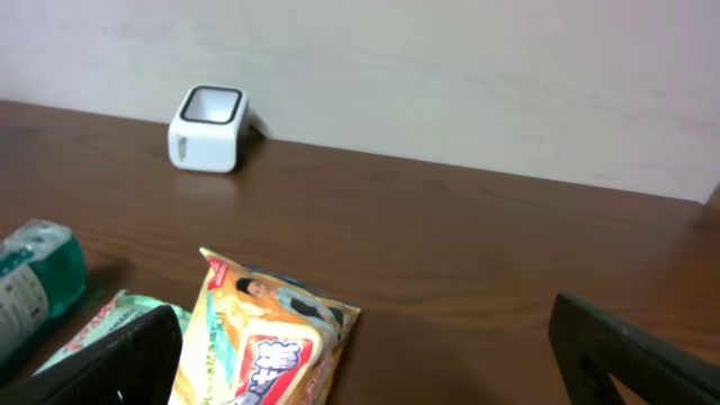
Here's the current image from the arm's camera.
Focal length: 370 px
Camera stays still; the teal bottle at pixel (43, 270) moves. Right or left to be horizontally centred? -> right
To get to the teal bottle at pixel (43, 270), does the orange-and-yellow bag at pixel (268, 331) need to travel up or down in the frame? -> up
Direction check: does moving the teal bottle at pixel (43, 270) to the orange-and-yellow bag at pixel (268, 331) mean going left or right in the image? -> right
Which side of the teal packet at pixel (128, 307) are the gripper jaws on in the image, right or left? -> right
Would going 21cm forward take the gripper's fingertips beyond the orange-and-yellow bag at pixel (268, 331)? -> yes
